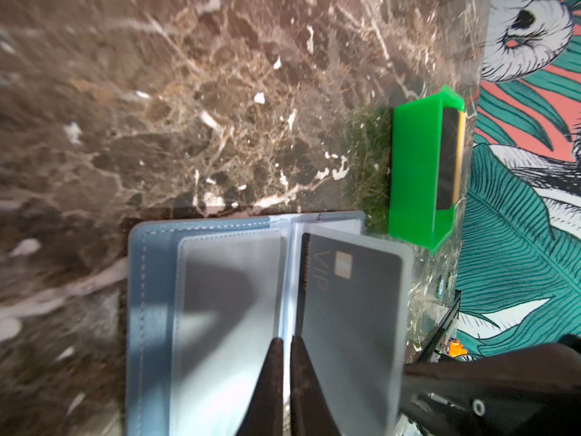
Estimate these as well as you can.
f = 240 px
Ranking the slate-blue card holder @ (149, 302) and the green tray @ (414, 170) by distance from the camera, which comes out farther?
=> the green tray
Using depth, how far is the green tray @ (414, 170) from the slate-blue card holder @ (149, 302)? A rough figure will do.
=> 21 cm
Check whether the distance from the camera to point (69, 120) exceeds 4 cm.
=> yes
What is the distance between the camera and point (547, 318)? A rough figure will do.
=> 56 cm
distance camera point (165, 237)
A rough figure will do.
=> 8 cm
